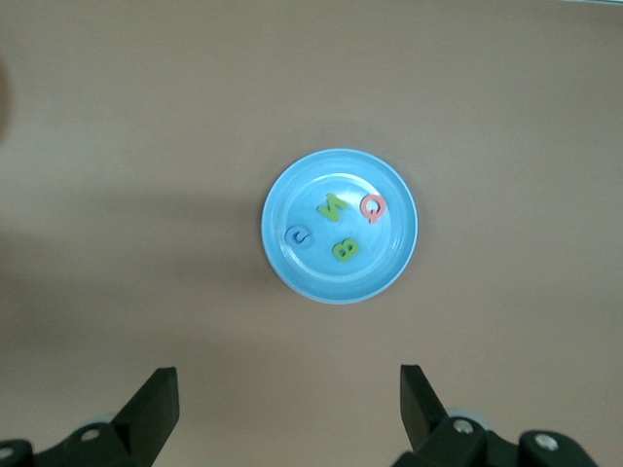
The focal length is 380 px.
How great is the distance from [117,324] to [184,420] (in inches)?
6.72

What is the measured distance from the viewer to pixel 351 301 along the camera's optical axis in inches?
19.25

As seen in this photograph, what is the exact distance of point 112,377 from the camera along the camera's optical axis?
0.543m

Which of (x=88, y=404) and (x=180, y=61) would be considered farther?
(x=88, y=404)

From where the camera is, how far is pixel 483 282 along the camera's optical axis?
19.97 inches

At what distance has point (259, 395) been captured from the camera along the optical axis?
1.764ft

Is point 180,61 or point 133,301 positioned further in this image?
point 133,301

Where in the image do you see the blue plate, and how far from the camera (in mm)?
(291, 283), 495 mm

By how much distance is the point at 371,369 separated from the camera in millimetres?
527

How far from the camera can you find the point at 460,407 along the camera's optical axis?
0.529 m

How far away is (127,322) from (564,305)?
0.607m

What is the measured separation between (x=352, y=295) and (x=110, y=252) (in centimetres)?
34.0

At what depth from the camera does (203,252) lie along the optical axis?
1.697ft

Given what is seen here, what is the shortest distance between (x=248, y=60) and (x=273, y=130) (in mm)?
94

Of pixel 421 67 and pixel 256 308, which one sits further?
pixel 256 308

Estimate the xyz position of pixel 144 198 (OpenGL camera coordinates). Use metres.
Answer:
(-0.231, 0.049, -0.511)

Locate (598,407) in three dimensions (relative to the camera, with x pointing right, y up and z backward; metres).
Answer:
(0.397, -0.241, -0.522)

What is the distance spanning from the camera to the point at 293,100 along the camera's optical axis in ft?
1.598
